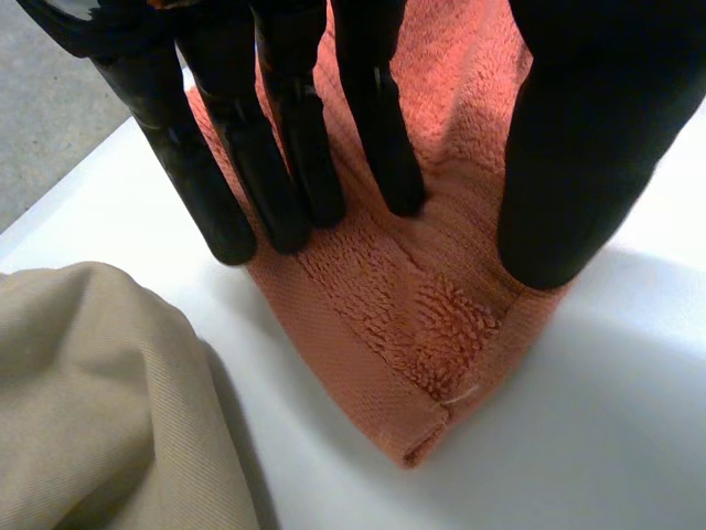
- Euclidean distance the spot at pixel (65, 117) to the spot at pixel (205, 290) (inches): 21
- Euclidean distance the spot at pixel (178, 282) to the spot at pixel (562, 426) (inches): 7
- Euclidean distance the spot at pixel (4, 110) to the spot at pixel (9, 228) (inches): 6
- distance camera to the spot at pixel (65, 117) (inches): 22
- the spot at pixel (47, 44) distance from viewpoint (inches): 21
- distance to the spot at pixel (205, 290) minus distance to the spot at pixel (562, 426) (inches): 3
